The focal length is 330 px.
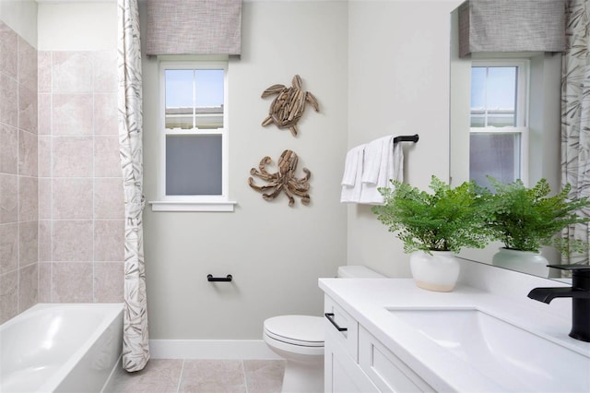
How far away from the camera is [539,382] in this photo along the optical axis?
0.70 meters

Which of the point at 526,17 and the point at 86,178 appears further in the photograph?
the point at 86,178

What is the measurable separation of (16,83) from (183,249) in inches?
60.1

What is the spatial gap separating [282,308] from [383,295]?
154 centimetres

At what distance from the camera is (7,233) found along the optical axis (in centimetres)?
204

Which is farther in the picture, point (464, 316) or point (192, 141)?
point (192, 141)

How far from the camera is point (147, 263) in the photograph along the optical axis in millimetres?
2418

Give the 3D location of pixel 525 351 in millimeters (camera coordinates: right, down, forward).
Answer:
(558, 375, 792)

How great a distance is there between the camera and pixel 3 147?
2000mm

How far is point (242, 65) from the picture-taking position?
245 centimetres

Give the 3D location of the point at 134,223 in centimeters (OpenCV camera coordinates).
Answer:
(-109, 18, 222)

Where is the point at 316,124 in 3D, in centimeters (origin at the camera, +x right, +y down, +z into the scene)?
(16, -55, 248)

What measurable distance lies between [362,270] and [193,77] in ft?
6.30

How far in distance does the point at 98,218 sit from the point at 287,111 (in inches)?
63.0

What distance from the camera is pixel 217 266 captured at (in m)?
2.45

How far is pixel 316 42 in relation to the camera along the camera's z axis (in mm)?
2477

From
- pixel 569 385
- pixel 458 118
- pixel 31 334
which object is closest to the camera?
pixel 569 385

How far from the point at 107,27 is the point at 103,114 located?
652 millimetres

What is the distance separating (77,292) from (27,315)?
0.31 metres

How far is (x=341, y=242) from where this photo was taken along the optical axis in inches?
99.0

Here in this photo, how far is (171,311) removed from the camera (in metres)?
2.43

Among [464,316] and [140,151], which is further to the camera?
[140,151]

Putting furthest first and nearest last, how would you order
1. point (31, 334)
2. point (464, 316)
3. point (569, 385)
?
point (31, 334), point (464, 316), point (569, 385)
